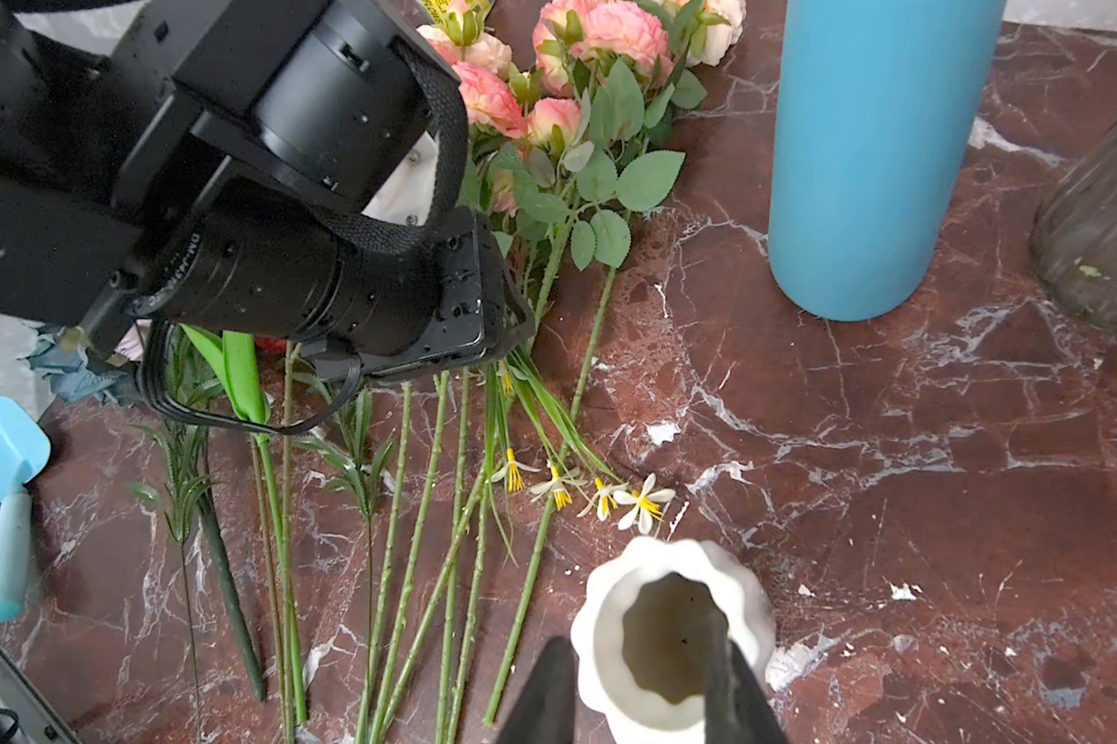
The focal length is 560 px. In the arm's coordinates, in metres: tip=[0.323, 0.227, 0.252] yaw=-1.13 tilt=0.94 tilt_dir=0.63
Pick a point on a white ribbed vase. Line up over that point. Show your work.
White ribbed vase: at (660, 733)
Spot straight below the gripper: (749, 645)
Offset right in the image ≈ -0.012 m
Offset up in the image ≈ -0.018 m
Image right, in the arm's axes = (cos(yaw), sin(yaw)) = (cos(-1.13), sin(-1.13)) = (0.427, -0.904)
Image up, in the arm's axes = (-sin(yaw), cos(yaw)) = (0.904, 0.427)
Move = offset right · image right + offset up · image up = -0.012 · (0.427, -0.904) + (-0.018) · (0.904, 0.427) = (-0.021, 0.003) m
Target = tip + move = (0.323, 0.227) + (-0.021, 0.003) = (0.302, 0.230) m
Length of the move = √((-0.021)² + 0.003²) = 0.021 m
Lined up before the move (within 0.02 m)? 0.021 ≥ 0.02, so no
